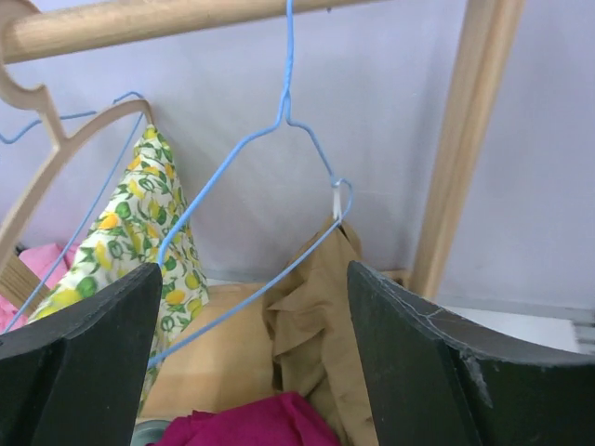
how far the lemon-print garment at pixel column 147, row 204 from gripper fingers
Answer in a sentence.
The fingertips are 30.6 cm from the lemon-print garment.

